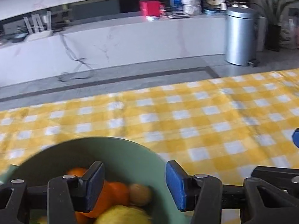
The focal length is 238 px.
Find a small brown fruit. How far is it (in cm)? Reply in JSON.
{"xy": [140, 194], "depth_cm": 26.1}
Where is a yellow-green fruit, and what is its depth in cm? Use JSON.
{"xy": [124, 219], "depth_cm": 20.9}
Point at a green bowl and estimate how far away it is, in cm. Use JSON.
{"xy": [121, 149], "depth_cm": 28.2}
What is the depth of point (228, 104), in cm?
46.1
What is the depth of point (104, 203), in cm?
23.2
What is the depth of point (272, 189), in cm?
8.3
